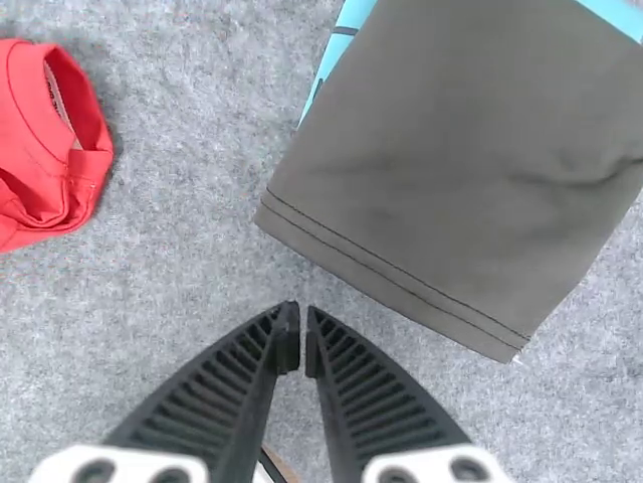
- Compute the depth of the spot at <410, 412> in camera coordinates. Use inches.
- Approx. 3.6 inches
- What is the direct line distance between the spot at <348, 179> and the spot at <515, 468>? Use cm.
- Approx. 22.4 centimetres
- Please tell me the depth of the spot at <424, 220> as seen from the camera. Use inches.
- Approx. 8.7 inches
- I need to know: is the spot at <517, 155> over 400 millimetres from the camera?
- No
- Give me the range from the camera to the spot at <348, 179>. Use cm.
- Approx. 22.0 centimetres
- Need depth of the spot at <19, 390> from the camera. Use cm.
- Approx. 24.9 centimetres
